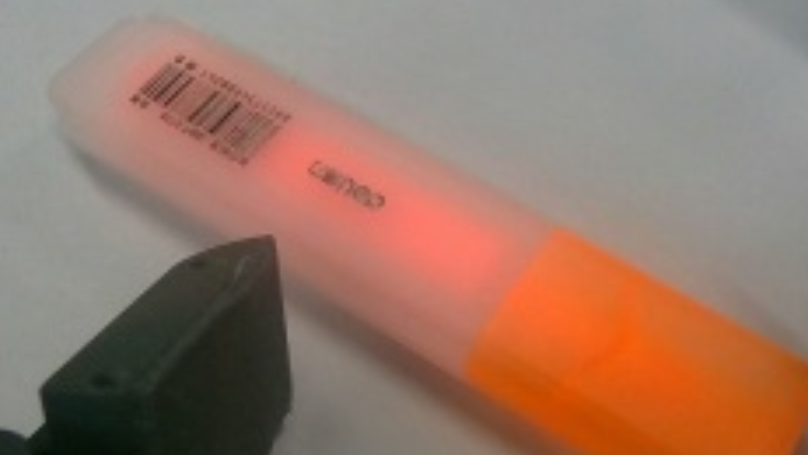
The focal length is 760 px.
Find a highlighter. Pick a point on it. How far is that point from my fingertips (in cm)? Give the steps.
Where the fingertips would meet: at (569, 331), depth ≈ 11.2 cm
Highlighter: at (676, 400), depth ≈ 9.1 cm
Ahead = object depth - fingertip depth = 9.1 - 11.2 = -2.1 cm
Right of the fingertips ≈ 1.1 cm
Down from the fingertips ≈ 0.7 cm
Distance = sqrt(ahead^2 + right^2 + down^2) = sqrt((-2.1)^2 + 1.1^2 + 0.7^2) = 2.5 cm
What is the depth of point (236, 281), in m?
0.079
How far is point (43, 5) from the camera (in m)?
0.140
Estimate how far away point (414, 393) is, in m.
0.107
